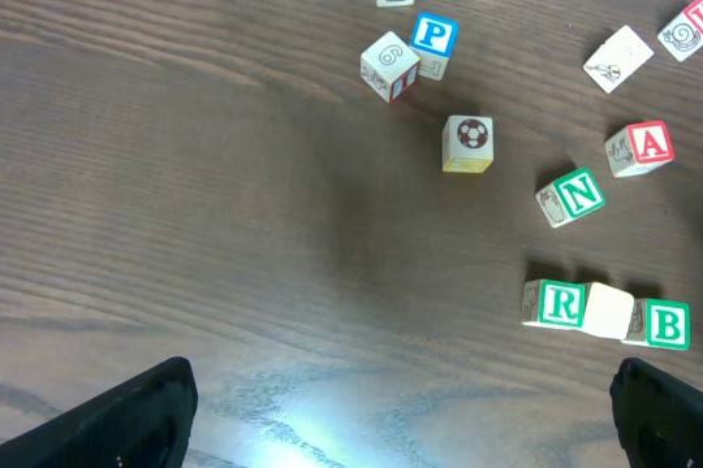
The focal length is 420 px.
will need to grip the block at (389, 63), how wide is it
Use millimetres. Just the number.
37
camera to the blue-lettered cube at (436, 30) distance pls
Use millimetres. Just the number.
296
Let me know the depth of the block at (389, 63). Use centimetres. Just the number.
28.9
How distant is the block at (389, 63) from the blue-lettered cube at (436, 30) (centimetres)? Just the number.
4.3
